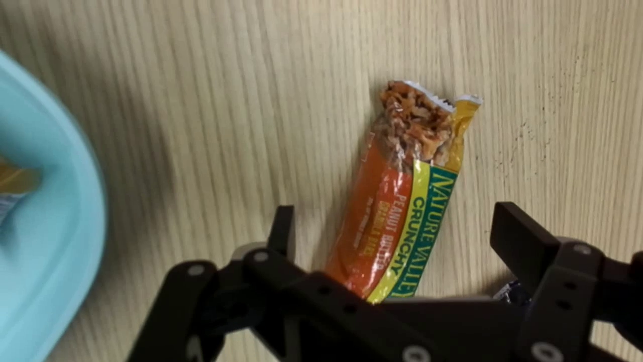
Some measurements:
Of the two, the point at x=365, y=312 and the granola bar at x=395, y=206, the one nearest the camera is the point at x=365, y=312.
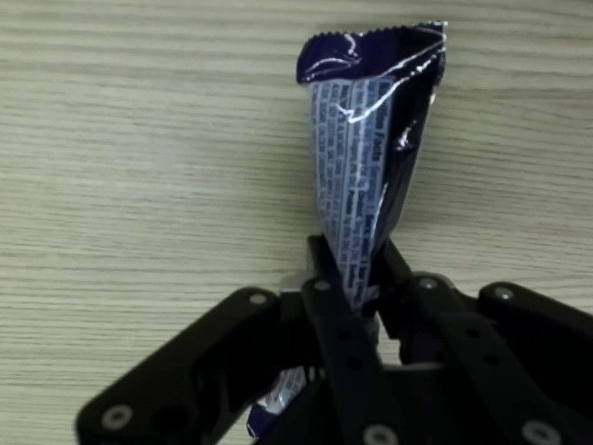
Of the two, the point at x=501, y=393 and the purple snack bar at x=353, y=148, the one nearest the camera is the point at x=501, y=393.
